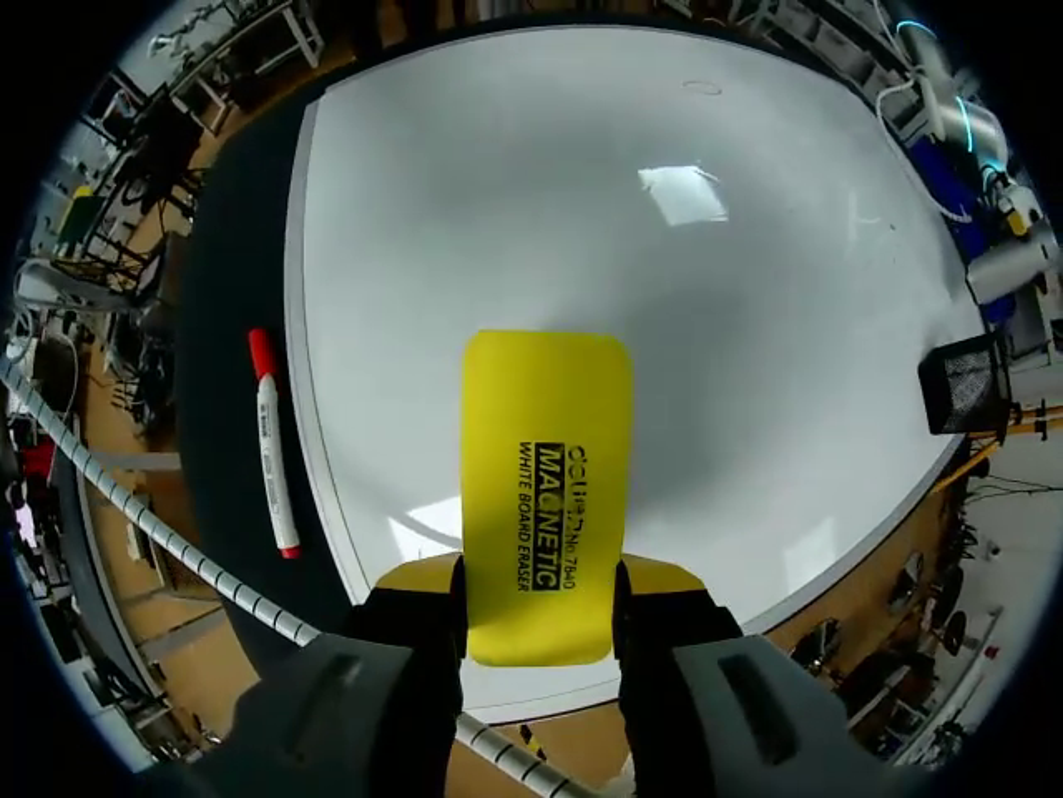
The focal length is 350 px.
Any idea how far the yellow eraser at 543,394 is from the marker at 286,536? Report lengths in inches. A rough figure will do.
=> 7 in
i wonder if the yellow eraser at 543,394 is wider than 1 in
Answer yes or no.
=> Yes
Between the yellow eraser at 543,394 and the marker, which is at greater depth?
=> The marker
